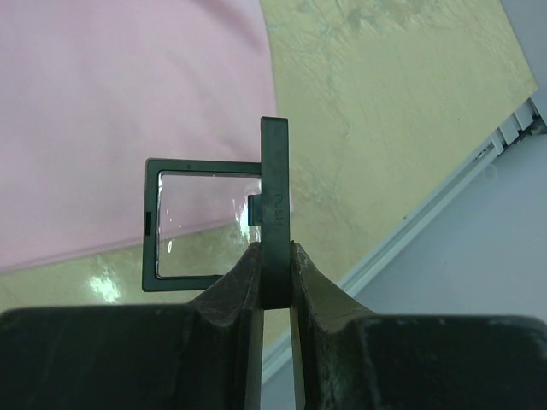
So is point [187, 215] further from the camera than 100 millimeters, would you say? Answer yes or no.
yes

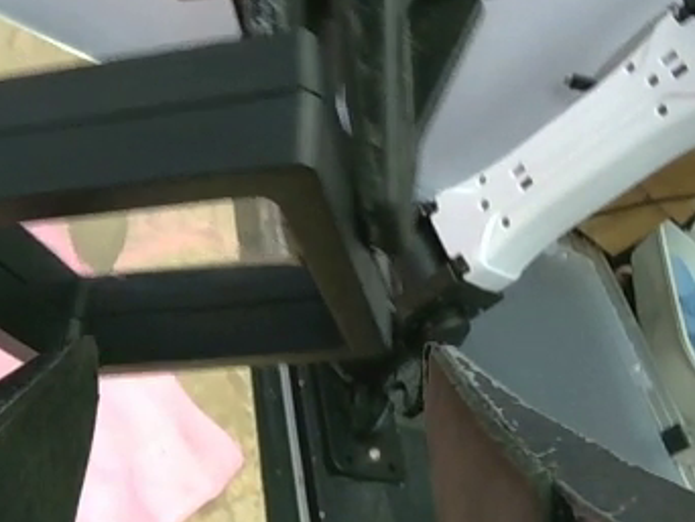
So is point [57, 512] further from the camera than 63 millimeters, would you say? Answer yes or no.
yes

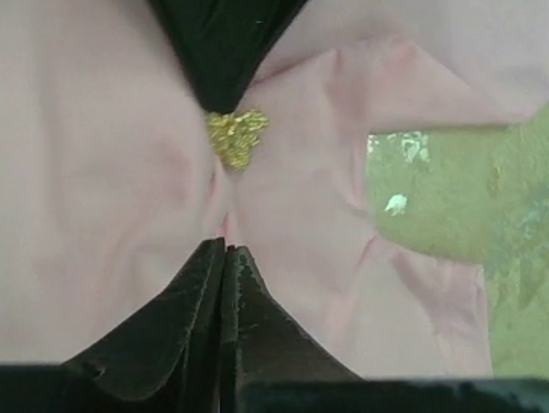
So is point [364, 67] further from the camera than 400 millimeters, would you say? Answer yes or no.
no

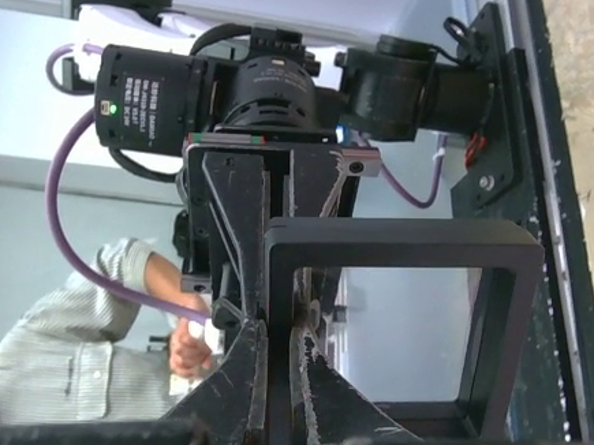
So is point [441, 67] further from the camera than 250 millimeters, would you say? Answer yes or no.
yes

